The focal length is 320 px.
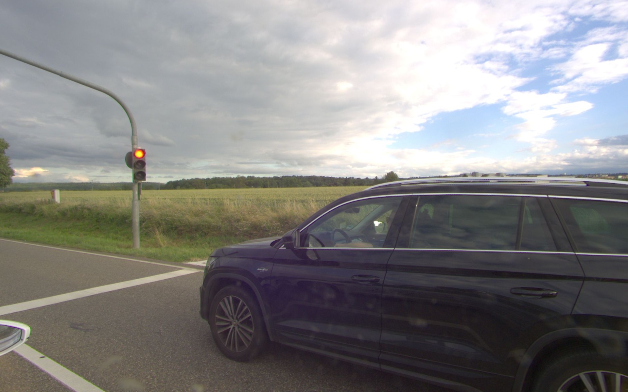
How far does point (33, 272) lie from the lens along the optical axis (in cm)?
720

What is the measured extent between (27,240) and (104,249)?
19.6 ft

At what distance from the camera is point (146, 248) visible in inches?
409

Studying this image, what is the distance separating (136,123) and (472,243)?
1225cm

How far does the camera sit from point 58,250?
1057cm

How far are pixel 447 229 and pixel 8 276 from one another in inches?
346

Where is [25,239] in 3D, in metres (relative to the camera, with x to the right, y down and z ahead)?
(-12.41, 1.57, 13.80)

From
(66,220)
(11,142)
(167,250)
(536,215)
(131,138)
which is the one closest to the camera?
(536,215)

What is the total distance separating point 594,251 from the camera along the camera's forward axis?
173cm

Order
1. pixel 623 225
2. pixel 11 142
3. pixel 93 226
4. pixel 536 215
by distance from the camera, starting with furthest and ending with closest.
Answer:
pixel 11 142
pixel 93 226
pixel 536 215
pixel 623 225

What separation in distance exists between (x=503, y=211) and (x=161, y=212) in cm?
1638

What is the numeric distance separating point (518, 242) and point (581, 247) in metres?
0.31

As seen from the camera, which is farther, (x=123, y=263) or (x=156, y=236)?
(x=156, y=236)

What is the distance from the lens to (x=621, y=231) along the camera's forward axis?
1.77m

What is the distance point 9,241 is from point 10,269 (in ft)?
25.7

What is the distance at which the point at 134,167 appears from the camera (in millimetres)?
11461

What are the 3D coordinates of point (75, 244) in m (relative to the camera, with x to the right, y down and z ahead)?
(-9.09, 1.54, 12.19)

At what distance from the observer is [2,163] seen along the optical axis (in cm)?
3594

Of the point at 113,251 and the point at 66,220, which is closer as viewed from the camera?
the point at 113,251

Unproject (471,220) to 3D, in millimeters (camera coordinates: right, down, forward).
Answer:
(1131, 130, 2314)

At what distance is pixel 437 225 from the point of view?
2.34m

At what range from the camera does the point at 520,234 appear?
7.43 feet
